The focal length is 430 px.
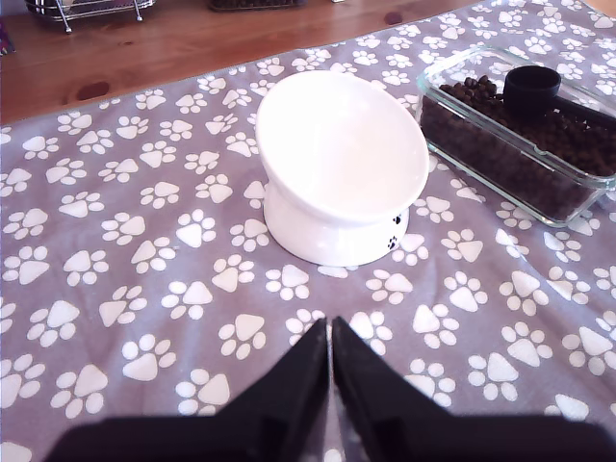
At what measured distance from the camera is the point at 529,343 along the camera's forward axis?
0.292 metres

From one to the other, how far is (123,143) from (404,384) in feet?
1.255

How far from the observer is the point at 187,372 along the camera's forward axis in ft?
0.870

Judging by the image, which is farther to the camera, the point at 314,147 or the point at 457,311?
the point at 314,147

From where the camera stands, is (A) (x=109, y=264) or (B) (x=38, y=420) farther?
(A) (x=109, y=264)

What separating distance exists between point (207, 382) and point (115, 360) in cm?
5.9

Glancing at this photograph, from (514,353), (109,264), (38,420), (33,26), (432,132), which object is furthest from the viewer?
(33,26)

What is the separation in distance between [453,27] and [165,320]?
538 millimetres

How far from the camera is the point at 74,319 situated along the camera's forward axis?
0.284m

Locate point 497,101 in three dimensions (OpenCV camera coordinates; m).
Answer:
(0.177, -0.131, 0.425)

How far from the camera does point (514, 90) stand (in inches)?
15.20

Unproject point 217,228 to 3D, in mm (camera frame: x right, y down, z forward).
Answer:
(-76, -6, 341)

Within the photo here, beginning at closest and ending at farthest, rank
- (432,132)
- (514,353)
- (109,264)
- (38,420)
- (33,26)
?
(38,420) < (514,353) < (109,264) < (432,132) < (33,26)

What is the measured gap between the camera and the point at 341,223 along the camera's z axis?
0.286 meters

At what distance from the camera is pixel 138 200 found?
354 mm

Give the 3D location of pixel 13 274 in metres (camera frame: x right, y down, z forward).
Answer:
(-0.208, 0.027, 0.303)

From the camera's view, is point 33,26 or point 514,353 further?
point 33,26

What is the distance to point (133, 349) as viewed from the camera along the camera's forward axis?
0.273 meters

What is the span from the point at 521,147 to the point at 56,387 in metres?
0.356

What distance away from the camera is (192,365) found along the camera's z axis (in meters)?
0.268

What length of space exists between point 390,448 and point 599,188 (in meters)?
0.323

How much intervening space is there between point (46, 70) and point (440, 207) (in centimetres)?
43.9

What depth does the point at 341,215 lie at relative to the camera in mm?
278
